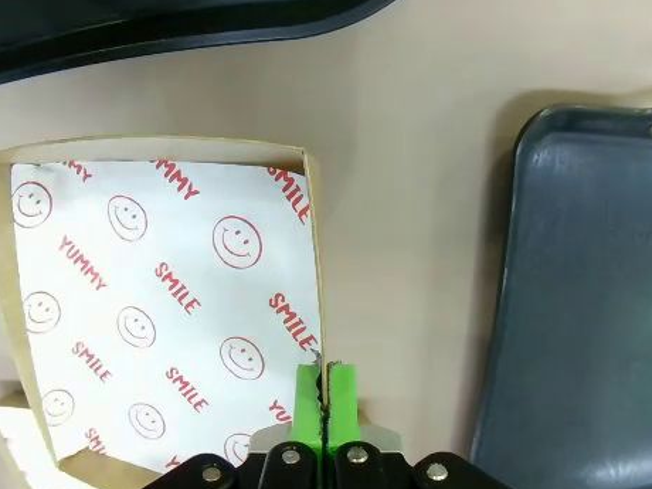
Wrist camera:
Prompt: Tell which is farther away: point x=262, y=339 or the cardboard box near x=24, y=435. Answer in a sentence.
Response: I think the cardboard box near x=24, y=435.

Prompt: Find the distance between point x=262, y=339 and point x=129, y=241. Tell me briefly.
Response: Estimated: 5.1 cm.

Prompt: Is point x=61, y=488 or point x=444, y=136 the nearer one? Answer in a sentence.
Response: The closer one is point x=444, y=136.

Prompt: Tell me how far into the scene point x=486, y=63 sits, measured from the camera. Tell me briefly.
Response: About 26.6 cm.

